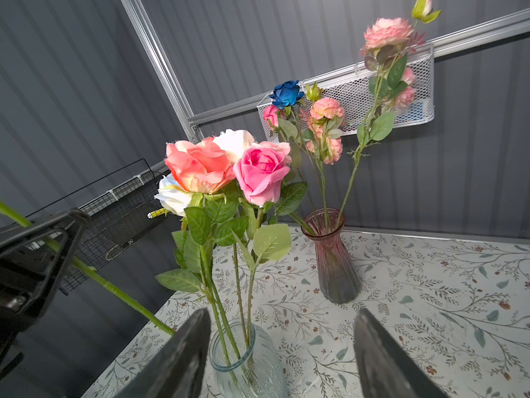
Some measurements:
[request] How far is the large white rose at column 232, row 141 from where the fingertips are?
[reply] 21.2 cm
